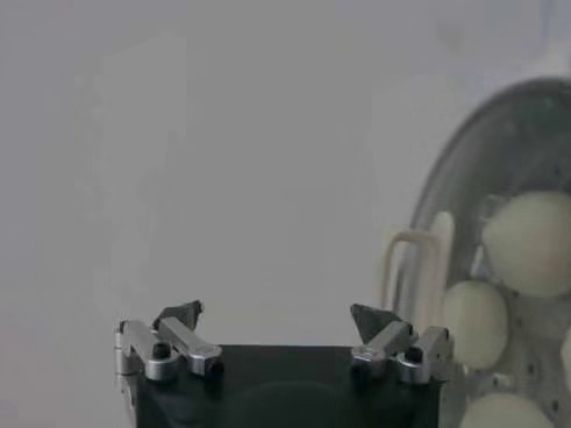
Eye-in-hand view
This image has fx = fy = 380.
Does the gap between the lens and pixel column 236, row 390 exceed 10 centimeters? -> yes
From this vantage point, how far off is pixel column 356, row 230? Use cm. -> I'd estimate 57.6 centimeters.
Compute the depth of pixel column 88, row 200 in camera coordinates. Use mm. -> Approximately 587 millimeters.
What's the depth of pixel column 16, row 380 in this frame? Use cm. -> 57.0 centimeters from the camera.
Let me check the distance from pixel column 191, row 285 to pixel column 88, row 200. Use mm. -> Estimated: 212 millimeters.
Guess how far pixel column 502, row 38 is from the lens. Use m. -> Looks like 0.587 meters.
